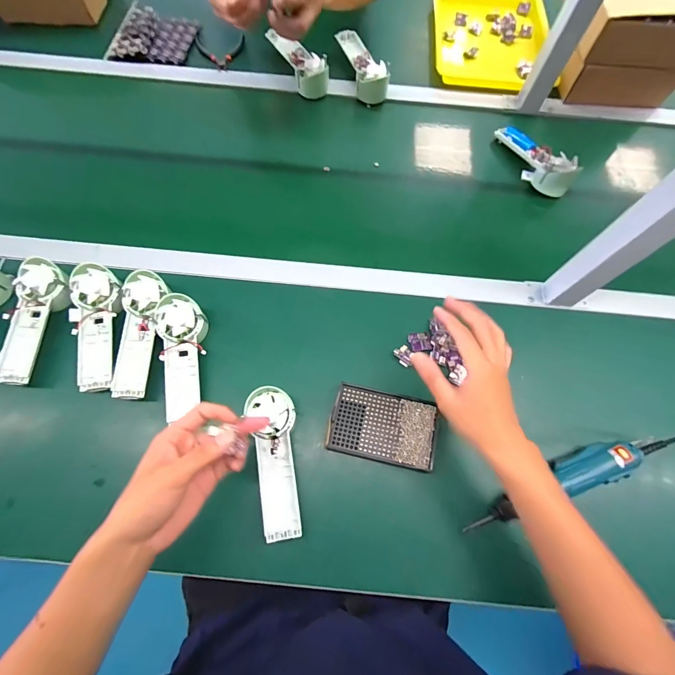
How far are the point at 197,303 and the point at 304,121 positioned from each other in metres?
0.518

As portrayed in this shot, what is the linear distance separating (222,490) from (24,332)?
1.181 feet

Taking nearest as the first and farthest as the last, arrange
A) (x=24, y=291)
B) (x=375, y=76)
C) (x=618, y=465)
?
(x=618, y=465)
(x=24, y=291)
(x=375, y=76)

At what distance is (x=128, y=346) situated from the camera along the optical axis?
1.614 ft

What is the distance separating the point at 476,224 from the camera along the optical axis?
2.570 feet

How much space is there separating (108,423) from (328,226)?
689mm

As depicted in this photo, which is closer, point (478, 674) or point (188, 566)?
point (478, 674)

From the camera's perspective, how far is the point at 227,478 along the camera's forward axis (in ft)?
1.637

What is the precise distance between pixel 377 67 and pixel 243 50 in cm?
30.4

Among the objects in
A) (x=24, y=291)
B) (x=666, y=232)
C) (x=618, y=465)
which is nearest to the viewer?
(x=666, y=232)

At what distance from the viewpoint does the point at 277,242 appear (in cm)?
100.5

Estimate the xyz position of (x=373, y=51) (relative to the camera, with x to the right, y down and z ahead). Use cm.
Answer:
(9.4, -75.4, 93.0)

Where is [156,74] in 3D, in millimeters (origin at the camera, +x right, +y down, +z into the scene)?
(-379, -549, 739)

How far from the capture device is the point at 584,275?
0.469 metres

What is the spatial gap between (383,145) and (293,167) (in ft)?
0.754

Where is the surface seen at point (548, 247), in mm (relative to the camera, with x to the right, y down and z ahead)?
(397, -170, 663)

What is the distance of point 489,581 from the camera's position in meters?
0.424

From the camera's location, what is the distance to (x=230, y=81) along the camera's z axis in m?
0.742

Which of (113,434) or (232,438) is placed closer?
(232,438)

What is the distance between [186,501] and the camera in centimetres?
33.9

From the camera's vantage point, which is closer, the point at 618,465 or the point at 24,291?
the point at 618,465

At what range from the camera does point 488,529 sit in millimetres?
442

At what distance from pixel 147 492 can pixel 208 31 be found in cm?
97.5
